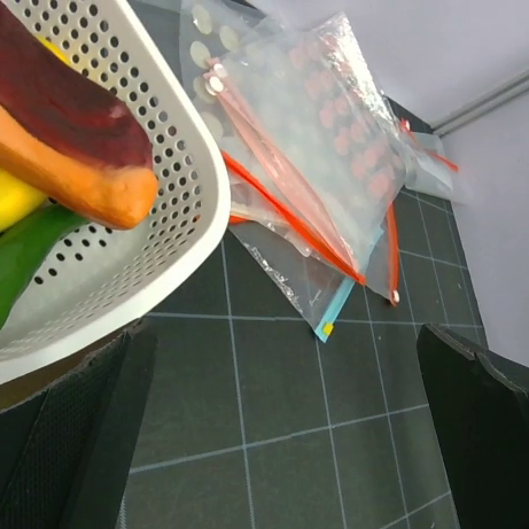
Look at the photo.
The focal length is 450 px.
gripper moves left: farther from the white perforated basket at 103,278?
No
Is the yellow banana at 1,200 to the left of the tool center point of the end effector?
Yes
